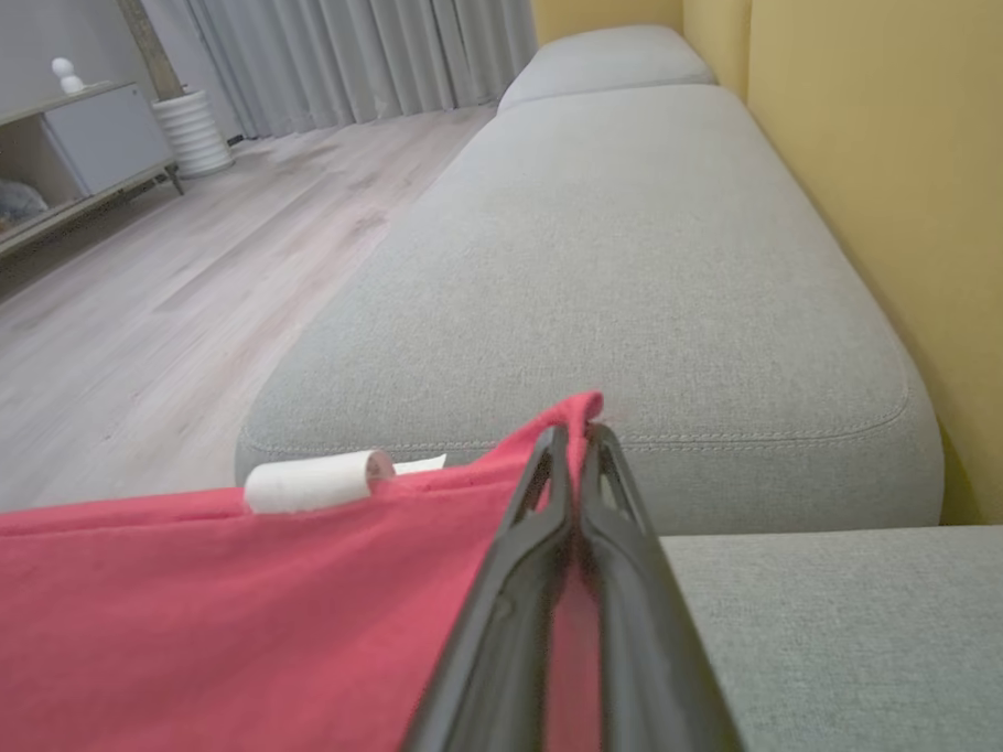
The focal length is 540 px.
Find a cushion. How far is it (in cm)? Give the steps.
Pixel: (639, 55)
Endpoints: (519, 74), (693, 51)
Apparent span = √((693 − 519)² + (74 − 51)²) = 176 px
True span ≈ 49.7 cm
Distance from the camera = focal length × true span / apparent span = 540 × 49.7 / 176 = 152.5 cm
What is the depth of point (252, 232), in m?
1.881
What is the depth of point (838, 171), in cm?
63.1
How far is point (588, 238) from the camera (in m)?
0.540
